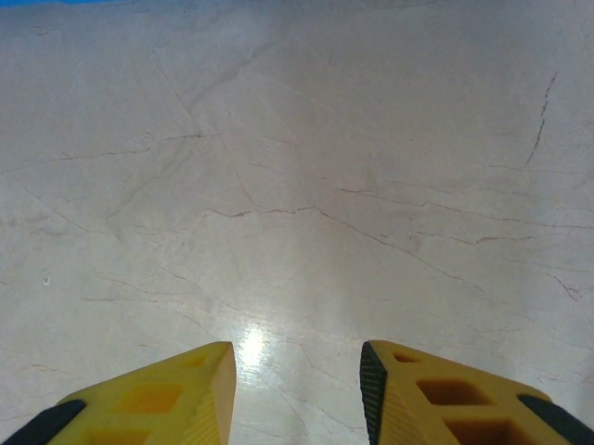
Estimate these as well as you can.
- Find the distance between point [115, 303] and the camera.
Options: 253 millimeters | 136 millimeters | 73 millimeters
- 253 millimeters
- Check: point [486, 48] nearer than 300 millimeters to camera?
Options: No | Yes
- Yes
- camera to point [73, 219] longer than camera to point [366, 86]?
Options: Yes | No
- Yes
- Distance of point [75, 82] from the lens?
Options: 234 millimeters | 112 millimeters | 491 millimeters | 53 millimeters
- 234 millimeters
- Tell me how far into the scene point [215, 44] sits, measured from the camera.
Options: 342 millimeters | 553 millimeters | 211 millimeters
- 211 millimeters
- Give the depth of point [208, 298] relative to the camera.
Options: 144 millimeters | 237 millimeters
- 237 millimeters
